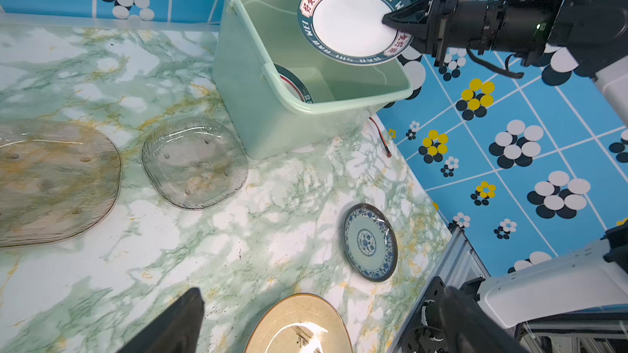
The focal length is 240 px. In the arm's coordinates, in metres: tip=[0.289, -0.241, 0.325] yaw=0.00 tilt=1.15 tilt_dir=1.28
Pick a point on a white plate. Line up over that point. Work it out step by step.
White plate: pixel (349, 19)
Spot straight below the gripper: (185, 328)
Offset right in the image ~ 0.093 m
Offset up in the image ~ 0.382 m
Image right, in the arm's axes = (cos(yaw), sin(yaw)) = (cos(0.00), sin(0.00)) = (1.000, 0.000)
Image up, in the arm's axes = (-sin(yaw), cos(yaw)) = (0.000, 1.000)
Move = offset right * image right + offset up * image up = 0.093 * (1.000, 0.000) + 0.382 * (0.000, 1.000) = (0.093, 0.382) m
Target = tip + move = (0.289, -0.241) + (0.093, 0.382) = (0.382, 0.141) m
Length of the move = sqrt(0.093**2 + 0.382**2) = 0.393 m
Lined up to begin with (within 0.02 m)? 0.393 >= 0.02, so no
